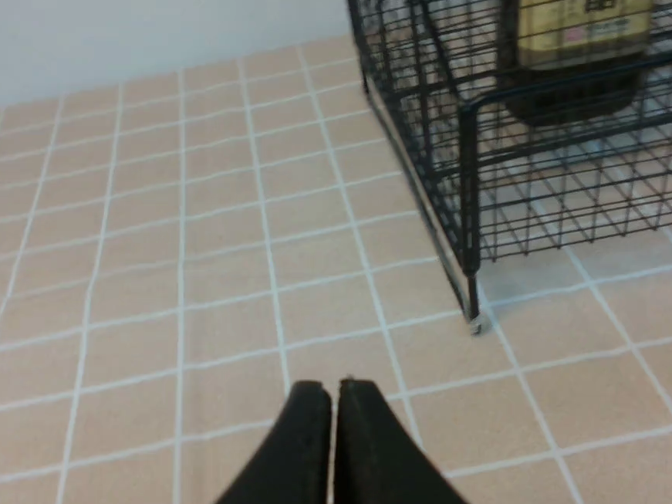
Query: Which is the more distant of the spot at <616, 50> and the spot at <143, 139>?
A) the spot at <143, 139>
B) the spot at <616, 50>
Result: A
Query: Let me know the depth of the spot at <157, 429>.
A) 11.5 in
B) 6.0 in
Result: A
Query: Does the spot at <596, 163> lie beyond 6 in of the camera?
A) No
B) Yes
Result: B
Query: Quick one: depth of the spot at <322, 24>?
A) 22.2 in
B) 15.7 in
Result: A
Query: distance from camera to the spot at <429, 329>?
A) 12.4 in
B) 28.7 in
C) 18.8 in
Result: A
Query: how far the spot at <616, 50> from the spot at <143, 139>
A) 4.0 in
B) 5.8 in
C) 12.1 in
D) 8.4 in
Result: C
